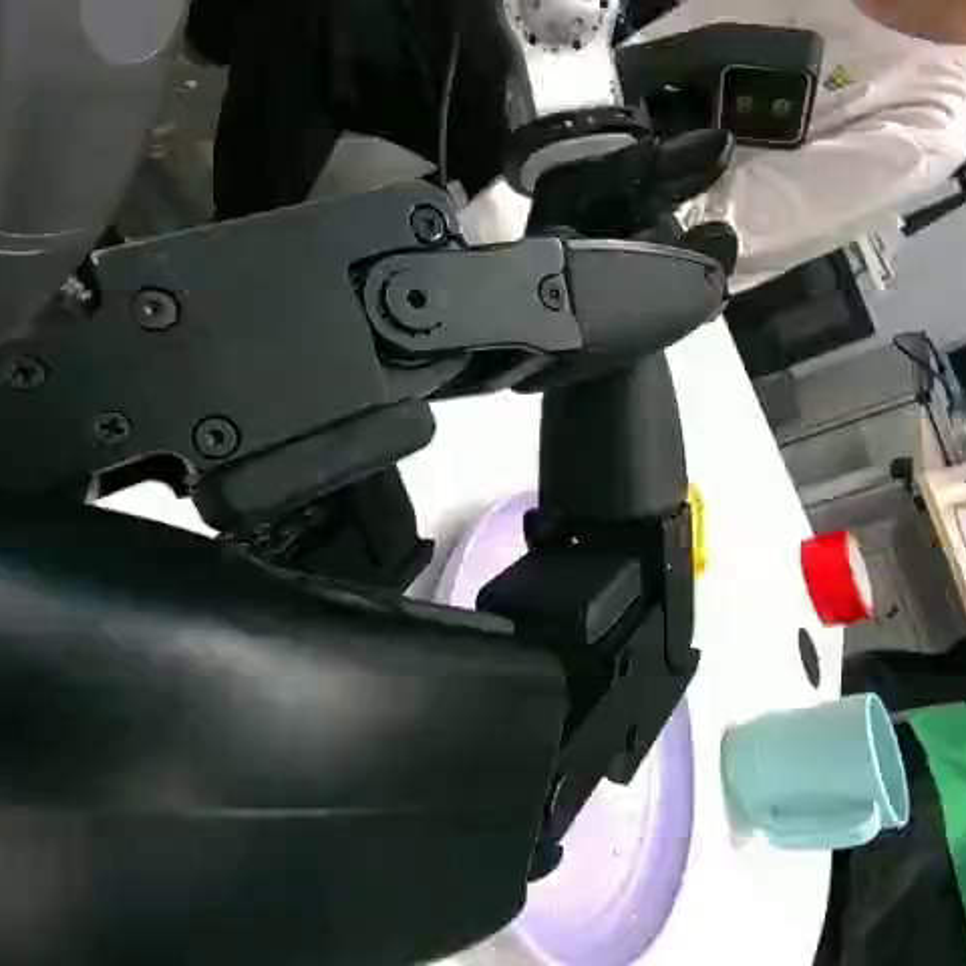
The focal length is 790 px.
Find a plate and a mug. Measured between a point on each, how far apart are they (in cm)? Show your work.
Plate: at (626, 864), depth ≈ 34.6 cm
Mug: at (816, 765), depth ≈ 46.4 cm
Difference across the image ≈ 11.9 cm
Depth difference = 46.4 − 34.6 = 11.8 cm
Straight-line distance = √(difference across the image² + depth difference²) = √(11.9² + 11.8²) = 16.8 cm
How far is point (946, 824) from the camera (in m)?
0.969
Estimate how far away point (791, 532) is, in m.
0.774
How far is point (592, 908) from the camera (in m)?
0.312
